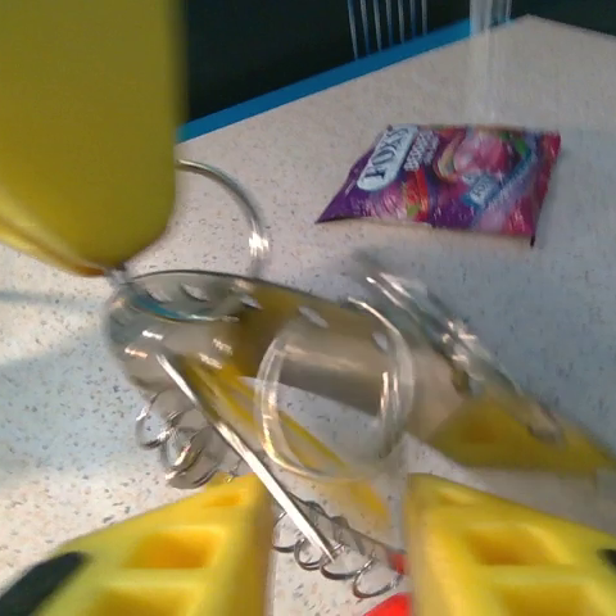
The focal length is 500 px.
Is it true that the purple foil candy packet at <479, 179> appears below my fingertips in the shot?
No.
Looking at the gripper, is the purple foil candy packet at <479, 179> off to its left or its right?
For the purple foil candy packet at <479, 179>, it's right.
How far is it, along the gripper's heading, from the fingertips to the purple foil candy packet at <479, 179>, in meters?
Close to 0.30 meters.
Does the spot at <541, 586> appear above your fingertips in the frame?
No.
